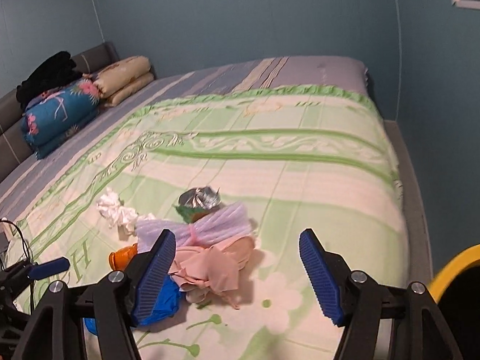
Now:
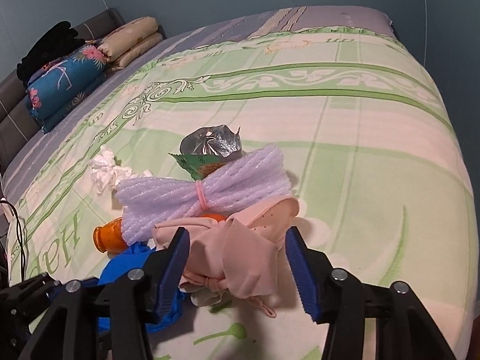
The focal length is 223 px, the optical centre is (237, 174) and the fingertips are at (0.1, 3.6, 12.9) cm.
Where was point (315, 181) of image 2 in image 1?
[269, 225]
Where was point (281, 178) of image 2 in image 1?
[245, 223]
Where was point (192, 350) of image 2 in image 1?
[185, 333]
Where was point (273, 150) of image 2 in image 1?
[240, 205]
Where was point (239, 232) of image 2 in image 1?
[216, 253]
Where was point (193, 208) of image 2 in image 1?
[187, 241]
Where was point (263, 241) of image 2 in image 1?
[230, 259]
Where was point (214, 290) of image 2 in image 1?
[202, 287]
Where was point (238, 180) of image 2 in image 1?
[217, 224]
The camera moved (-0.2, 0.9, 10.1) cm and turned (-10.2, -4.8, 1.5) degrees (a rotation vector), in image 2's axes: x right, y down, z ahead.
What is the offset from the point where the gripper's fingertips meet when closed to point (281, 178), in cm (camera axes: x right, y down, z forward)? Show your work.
In image 1: (245, 223)
Lens distortion: small
With the camera's turn undone = (245, 223) rotated by (10.2, 4.8, -1.5) degrees = (264, 182)
Shift in x = 264 - 281 = -17 px
Pixels from centre = 264 - 237 = 27 px
Depth = (focal length * move right - pixels from centre * move ahead) / shift = (223 * (-0.2) - 27 * 10.1) / (-17) = (-44.6 - 272.7) / (-17) = -317.3 / (-17) = 18.7 cm
Right of the camera = (x - centre x) * depth / focal length = (281 - 237) * 18.7 / 223 = 3.7 cm
Down from the camera = (y - centre y) * depth / focal length = (178 - 174) * 18.7 / 223 = 0.3 cm
From the fingertips = (right, down, depth) - fingertips = (3.7, 0.3, 18.7) - (0.1, 3.6, 12.9) = (3.6, -3.3, 5.8) cm
If I closed now, would that point be between the fingertips? no
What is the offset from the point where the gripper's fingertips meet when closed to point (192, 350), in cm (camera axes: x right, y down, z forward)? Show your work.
In image 1: (185, 333)
Lens distortion: significant, but it mostly cancels in the depth
With the camera's turn undone = (185, 333) rotated by (10.2, 4.8, -1.5) degrees = (212, 279)
Shift in y = 279 - 350 = -71 px
Pixels from centre = 279 - 174 = 105 px
Depth = (focal length * move down - pixels from centre * move ahead) / shift = (223 * 0.9 - 105 * 10.1) / (-71) = (200.7 - 1060.5) / (-71) = -859.8 / (-71) = 12.1 cm
Right of the camera ~ -3.3 cm
Down from the camera ~ 12.7 cm
From the fingertips = (right, down, depth) - fingertips = (-3.3, 12.7, 12.1) - (0.1, 3.6, 12.9) = (-3.4, 9.1, -0.8) cm
If I closed now, would that point be between the fingertips? no
